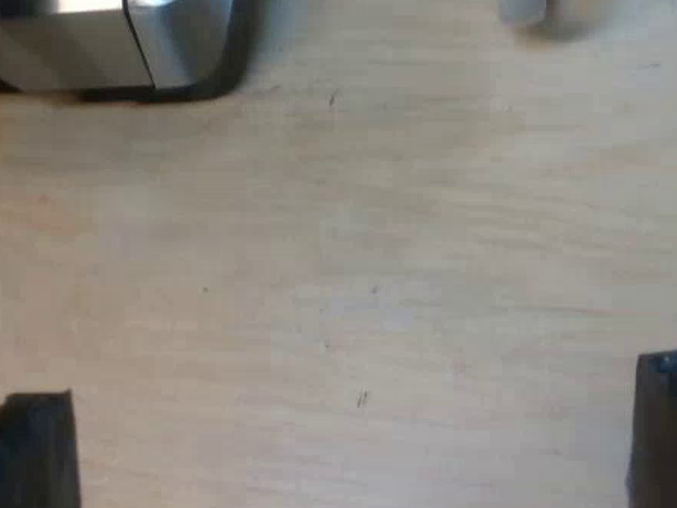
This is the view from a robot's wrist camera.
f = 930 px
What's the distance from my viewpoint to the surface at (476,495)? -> 27.6 centimetres
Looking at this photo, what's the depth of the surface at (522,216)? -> 31.1 centimetres
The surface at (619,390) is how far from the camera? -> 28.0 centimetres
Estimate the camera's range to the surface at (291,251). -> 32.6 centimetres
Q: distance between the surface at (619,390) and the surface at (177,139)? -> 18.7 centimetres
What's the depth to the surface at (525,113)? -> 32.8 centimetres
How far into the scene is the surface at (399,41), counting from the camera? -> 35.5 centimetres
